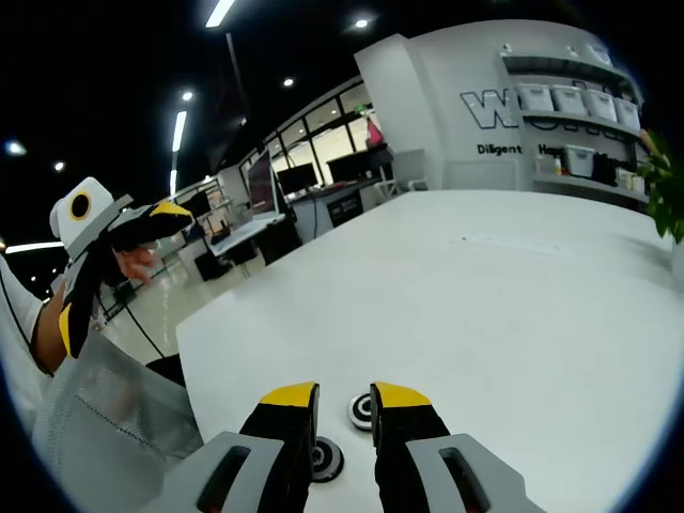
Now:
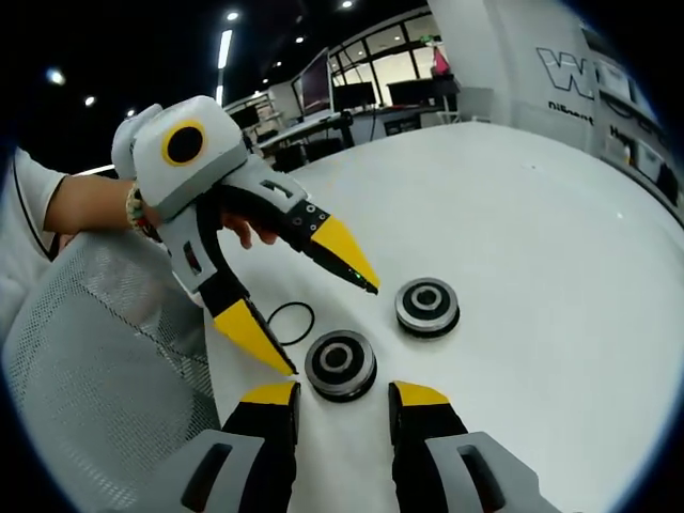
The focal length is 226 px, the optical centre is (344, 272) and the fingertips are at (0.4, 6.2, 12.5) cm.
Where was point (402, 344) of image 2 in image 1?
[358, 438]
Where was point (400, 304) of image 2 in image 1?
[350, 412]
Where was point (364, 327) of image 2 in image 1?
[329, 430]
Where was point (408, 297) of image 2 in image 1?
[356, 405]
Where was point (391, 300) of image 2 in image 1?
[345, 410]
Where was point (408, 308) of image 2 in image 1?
[357, 415]
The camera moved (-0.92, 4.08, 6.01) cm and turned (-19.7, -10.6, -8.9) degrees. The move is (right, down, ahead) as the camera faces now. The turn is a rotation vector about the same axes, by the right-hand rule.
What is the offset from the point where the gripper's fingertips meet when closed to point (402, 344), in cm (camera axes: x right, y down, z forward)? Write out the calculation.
Match in image 1: (358, 438)
Lens distortion: too large to triangulate
Depth ≈ 13.6 cm
Right of the camera ≈ 3.7 cm
Down from the camera ≈ 4.6 cm
Offset = (right, down, depth) − fingertips = (3.7, 4.6, 13.6) − (0.4, 6.2, 12.5) = (3.3, -1.6, 1.1) cm
Would closing now pinch that exact spot? maybe
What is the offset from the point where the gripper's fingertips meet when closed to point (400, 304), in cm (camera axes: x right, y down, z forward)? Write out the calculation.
Match in image 1: (350, 412)
Lens distortion: too large to triangulate
Depth ≈ 13.8 cm
Right of the camera = (x − centre x) × depth / focal length = (400 − 344) × 13.8 / 226 = 3.4 cm
Down from the camera = (y − centre y) × depth / focal length = (304 − 272) × 13.8 / 226 = 2.0 cm
Offset = (right, down, depth) − fingertips = (3.4, 2.0, 13.8) − (0.4, 6.2, 12.5) = (3.0, -4.2, 1.3) cm
Would closing now pinch that exact spot? no
